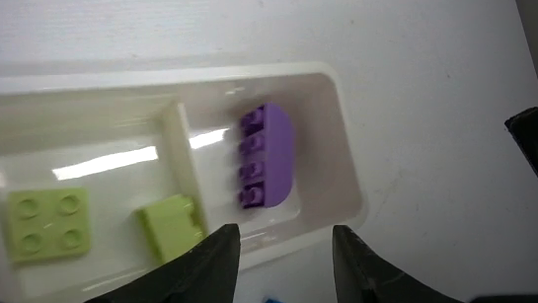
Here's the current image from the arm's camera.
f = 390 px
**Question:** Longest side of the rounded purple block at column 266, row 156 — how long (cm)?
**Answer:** 6.2 centimetres.

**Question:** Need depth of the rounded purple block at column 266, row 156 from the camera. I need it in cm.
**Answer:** 22.6 centimetres.

